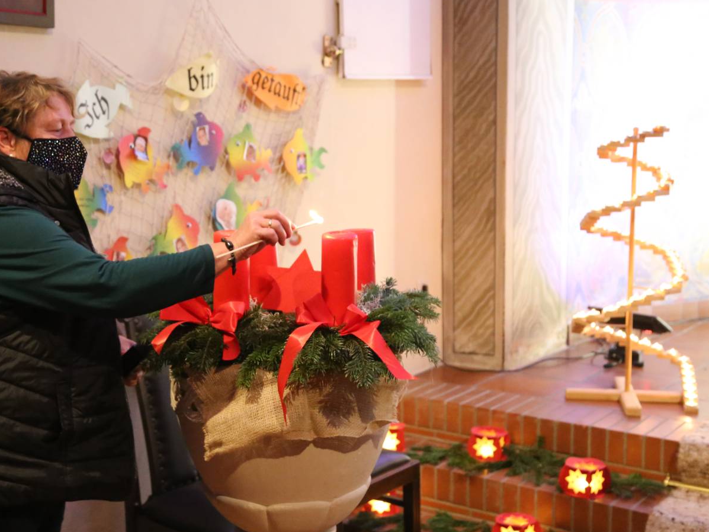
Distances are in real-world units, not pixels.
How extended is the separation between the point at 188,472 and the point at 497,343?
6.66ft

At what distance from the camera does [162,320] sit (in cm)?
194

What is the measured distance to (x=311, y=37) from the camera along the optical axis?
3.41 m

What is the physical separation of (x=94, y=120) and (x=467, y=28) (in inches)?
81.6

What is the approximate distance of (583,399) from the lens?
12.4 ft

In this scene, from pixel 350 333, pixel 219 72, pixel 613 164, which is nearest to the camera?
pixel 350 333

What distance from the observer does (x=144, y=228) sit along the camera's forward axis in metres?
2.77

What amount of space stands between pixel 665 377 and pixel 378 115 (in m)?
1.66

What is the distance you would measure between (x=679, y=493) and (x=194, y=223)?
1.82 metres

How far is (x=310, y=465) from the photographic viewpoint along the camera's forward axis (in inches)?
68.4

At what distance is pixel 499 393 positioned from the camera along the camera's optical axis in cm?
388

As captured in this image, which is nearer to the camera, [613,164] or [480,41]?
[480,41]

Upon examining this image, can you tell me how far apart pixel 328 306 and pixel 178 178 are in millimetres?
1264

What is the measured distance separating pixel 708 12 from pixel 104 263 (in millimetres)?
4590

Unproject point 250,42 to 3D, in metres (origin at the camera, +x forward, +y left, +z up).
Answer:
(3.11, 0.34, 0.73)

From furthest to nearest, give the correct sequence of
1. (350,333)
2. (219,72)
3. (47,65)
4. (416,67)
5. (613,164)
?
(613,164)
(416,67)
(219,72)
(47,65)
(350,333)

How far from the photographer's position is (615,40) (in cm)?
509

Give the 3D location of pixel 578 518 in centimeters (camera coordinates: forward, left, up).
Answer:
(318, -74, -84)

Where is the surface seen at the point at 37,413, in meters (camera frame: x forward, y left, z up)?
(1.66, 0.56, -0.26)

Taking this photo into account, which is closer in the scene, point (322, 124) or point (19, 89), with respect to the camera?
point (19, 89)

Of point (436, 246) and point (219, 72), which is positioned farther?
point (436, 246)

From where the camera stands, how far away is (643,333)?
4310 mm

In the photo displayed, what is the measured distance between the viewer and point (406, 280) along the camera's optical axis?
4.08 meters
